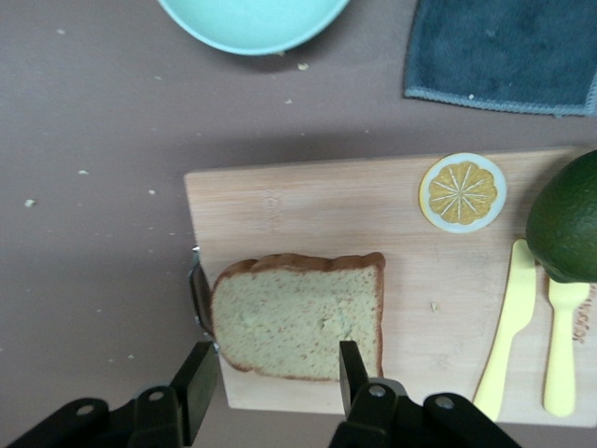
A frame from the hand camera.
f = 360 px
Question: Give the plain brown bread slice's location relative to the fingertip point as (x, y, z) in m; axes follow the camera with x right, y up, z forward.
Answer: (-0.002, -0.008, 0.130)

